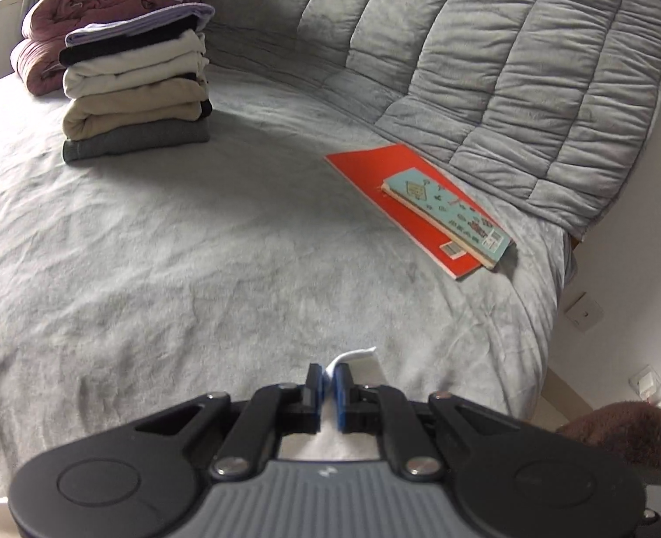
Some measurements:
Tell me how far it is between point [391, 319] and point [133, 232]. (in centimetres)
Somewhere around 22.8cm.
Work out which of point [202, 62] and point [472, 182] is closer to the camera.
Point [202, 62], by the look of it.
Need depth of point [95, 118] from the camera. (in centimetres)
Point [95, 118] sits about 28.3cm away.
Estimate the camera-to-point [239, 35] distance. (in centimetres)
Around 63.9cm.
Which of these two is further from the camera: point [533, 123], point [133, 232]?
point [533, 123]
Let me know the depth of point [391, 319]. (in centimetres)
Estimated at 24.8cm.
